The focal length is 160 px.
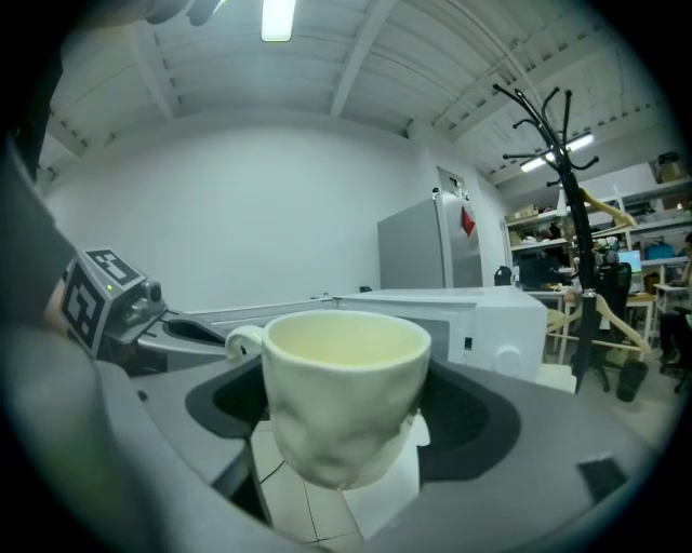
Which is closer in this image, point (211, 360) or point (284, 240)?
point (211, 360)

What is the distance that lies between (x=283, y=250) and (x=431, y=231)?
2.971ft

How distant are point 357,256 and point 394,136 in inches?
58.94

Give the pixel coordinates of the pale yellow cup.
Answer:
(344, 378)

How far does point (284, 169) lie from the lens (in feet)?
3.533

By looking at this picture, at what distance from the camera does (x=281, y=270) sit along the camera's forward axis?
3.377ft

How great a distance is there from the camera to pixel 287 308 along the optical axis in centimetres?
35.1

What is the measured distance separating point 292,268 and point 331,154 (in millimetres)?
1013

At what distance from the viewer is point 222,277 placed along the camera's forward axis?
0.904 m

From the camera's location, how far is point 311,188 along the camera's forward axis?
113.2 centimetres

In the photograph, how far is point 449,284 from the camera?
2.331 feet

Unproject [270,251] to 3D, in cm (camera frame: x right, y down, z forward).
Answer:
(-49.1, -14.7, 101.6)

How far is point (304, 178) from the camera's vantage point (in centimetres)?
111.9

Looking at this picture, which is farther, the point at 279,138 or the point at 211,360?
the point at 279,138

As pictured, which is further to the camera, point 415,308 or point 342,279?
point 342,279

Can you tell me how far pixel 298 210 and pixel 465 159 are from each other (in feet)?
7.221

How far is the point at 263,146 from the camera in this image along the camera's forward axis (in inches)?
40.53

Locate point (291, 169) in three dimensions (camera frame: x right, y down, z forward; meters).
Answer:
(-0.413, -0.802, 1.093)
